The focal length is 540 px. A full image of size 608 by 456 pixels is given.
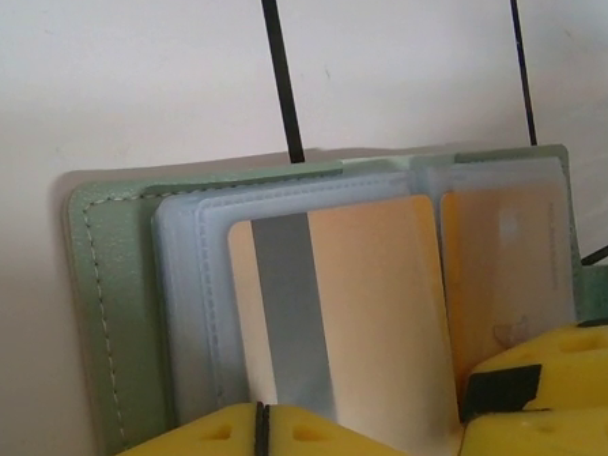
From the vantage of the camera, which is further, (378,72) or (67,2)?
(378,72)

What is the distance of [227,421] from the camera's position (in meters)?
0.08

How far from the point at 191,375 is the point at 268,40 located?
0.07 m

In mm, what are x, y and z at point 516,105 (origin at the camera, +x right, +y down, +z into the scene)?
(65, -38, 173)

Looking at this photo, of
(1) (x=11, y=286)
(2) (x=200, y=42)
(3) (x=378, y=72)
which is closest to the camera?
(1) (x=11, y=286)

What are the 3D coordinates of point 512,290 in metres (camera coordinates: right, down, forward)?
(0.053, 0.016, 0.143)

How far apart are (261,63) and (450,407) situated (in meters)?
0.09

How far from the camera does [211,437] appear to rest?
0.256ft

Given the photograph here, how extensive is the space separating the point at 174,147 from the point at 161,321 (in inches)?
1.22

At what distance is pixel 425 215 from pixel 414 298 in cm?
1.9

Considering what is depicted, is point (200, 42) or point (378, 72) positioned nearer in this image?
point (200, 42)

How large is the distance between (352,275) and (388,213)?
0.054 feet

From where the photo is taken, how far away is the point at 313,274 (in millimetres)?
103

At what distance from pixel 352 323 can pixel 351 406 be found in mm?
16

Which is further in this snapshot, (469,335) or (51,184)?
(469,335)

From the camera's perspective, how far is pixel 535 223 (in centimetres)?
15.0

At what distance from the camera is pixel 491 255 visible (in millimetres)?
139

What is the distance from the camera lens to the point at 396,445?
11.4 cm

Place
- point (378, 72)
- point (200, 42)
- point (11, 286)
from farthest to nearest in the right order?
1. point (378, 72)
2. point (200, 42)
3. point (11, 286)

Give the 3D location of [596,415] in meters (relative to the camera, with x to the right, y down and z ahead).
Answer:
(0.052, 0.033, 0.100)

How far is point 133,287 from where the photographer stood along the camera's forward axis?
0.09 metres

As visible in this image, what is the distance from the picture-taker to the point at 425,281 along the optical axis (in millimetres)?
122

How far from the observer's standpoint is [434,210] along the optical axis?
0.422 ft
